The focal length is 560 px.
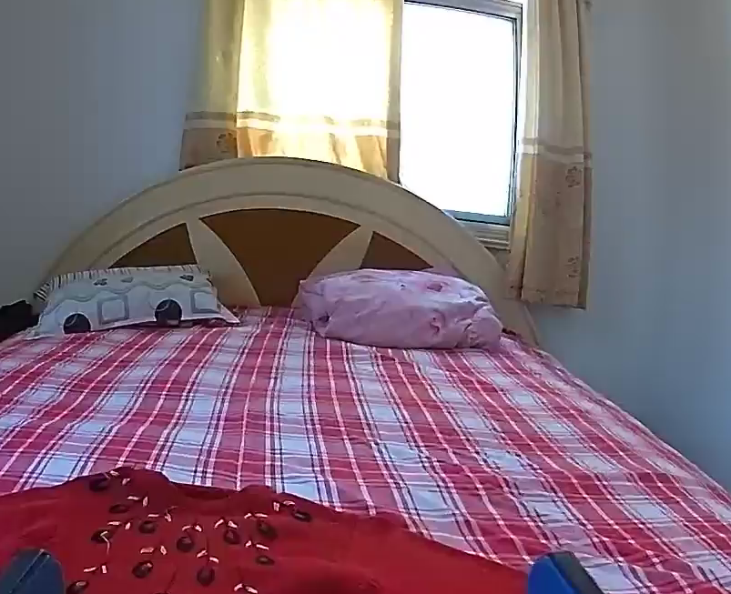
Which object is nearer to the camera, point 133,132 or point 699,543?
point 699,543

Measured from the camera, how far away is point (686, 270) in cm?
172.5

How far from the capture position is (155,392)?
979 mm

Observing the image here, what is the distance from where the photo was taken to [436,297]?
1.675m

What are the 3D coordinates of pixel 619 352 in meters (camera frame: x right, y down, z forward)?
(1.016, 0.185, 2.059)

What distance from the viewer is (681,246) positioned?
1.765m

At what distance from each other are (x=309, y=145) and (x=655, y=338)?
143.9 centimetres

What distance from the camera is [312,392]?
1.066 m

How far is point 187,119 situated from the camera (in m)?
1.915

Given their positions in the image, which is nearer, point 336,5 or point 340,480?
point 340,480

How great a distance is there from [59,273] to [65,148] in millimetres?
488

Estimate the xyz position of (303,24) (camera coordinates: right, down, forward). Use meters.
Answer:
(-0.197, -1.032, 1.909)

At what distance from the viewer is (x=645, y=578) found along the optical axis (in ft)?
1.681

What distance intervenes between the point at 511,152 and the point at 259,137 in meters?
0.975

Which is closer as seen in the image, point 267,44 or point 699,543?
point 699,543

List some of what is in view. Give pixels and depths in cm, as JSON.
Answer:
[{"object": "bed", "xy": [471, 421], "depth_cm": 100.0}]

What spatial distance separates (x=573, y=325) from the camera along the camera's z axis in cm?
206.9

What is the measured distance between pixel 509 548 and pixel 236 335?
1.098 meters
